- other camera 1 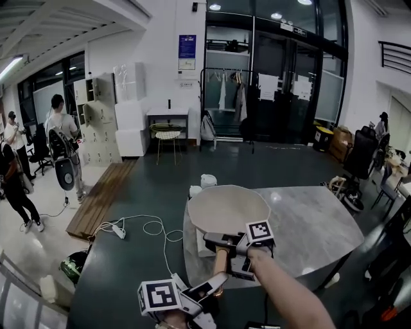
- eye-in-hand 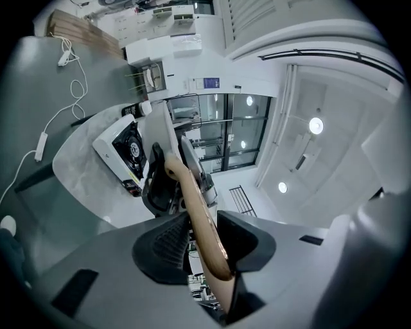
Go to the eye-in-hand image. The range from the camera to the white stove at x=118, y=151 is twenty-seven centimetres.
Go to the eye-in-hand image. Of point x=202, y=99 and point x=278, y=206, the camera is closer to point x=202, y=99.
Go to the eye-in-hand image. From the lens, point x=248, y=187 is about five hundred eleven centimetres away.
